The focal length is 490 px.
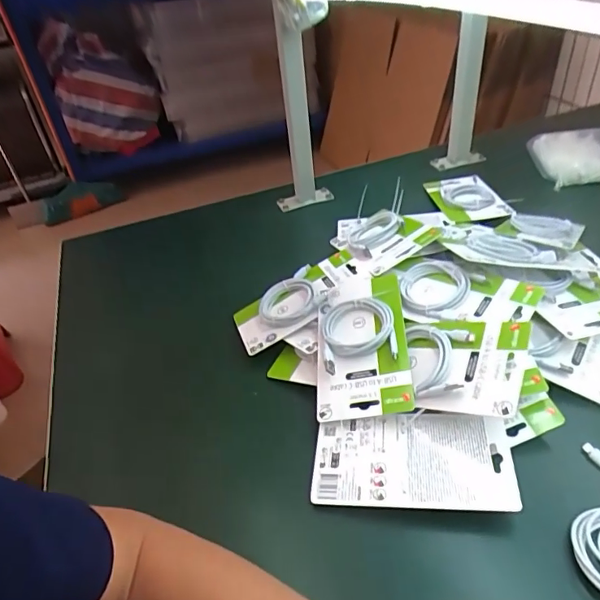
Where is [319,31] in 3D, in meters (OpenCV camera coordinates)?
(0.082, -1.107, 2.010)

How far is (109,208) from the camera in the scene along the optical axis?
228.8 centimetres

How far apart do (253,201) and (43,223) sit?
1598 millimetres

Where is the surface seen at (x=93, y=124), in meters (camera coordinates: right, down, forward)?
(-0.937, -0.797, 2.218)

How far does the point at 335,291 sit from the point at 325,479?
0.236 m

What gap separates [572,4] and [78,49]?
2213mm

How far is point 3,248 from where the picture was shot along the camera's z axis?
2.079 m

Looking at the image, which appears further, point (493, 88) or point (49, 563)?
point (493, 88)

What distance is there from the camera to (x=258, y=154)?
2.568m

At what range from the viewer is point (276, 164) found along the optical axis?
254.4 centimetres

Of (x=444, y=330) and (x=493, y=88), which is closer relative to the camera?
(x=444, y=330)

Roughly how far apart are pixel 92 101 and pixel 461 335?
2.177 m

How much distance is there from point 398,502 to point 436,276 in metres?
0.275

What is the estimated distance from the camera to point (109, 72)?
6.700 feet

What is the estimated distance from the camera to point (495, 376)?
18.15 inches

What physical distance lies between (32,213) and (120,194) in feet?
1.306

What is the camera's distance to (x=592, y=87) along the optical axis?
1.546 metres

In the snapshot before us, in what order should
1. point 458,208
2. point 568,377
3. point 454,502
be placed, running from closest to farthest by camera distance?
point 454,502 → point 568,377 → point 458,208

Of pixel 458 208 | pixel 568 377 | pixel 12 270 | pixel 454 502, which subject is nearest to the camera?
pixel 454 502

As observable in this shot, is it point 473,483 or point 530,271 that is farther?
point 530,271

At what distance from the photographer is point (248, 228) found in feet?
2.859

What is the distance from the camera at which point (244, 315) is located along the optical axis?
0.655 meters

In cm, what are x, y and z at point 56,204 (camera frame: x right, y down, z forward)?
(-106.3, -41.7, 213.1)
